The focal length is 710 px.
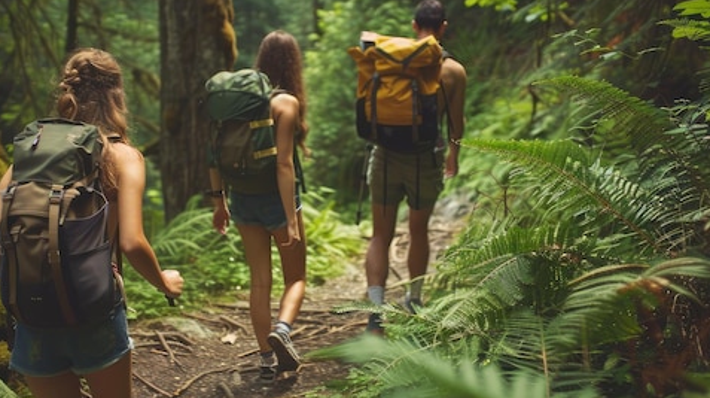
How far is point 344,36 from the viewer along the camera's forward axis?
521 inches

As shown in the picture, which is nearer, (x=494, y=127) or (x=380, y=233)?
(x=380, y=233)

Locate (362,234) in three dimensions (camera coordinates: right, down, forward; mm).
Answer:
(102, 504, 10044)

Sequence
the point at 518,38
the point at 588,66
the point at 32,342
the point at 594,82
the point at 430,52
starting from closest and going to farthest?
1. the point at 32,342
2. the point at 594,82
3. the point at 430,52
4. the point at 588,66
5. the point at 518,38

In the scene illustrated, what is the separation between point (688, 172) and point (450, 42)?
9988 mm

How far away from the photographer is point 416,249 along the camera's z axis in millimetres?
5787

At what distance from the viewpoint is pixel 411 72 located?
520 centimetres

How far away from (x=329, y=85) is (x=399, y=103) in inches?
326

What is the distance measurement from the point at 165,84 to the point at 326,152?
6122 millimetres

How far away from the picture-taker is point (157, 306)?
6336mm

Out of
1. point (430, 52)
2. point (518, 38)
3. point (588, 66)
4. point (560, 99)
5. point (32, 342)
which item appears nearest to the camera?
point (32, 342)

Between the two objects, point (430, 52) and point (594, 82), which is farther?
point (430, 52)

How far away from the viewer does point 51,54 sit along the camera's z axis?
27.2 feet

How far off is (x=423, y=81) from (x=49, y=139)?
10.1 ft

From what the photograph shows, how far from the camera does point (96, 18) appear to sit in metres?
9.35

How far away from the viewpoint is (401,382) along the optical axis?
107 inches

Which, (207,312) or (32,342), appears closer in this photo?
(32,342)

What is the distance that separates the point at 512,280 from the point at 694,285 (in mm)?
764

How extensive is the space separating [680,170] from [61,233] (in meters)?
2.88

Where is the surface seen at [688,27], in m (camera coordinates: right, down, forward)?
(1.71, -0.88, 3.68)

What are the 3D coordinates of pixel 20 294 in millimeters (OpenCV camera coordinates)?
(-1264, 360, 2641)

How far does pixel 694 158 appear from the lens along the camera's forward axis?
3.50 metres

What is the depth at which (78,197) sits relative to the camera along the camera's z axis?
8.91ft
